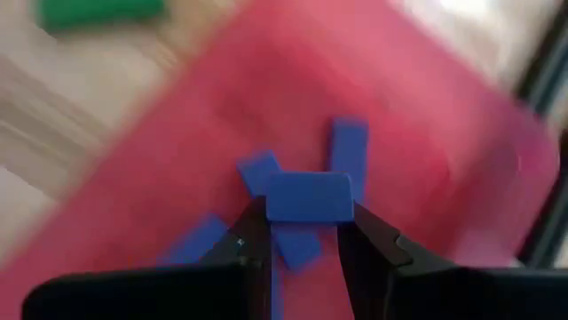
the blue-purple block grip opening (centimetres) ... 1.3
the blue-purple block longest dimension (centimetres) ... 2.4
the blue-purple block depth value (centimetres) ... 7.8
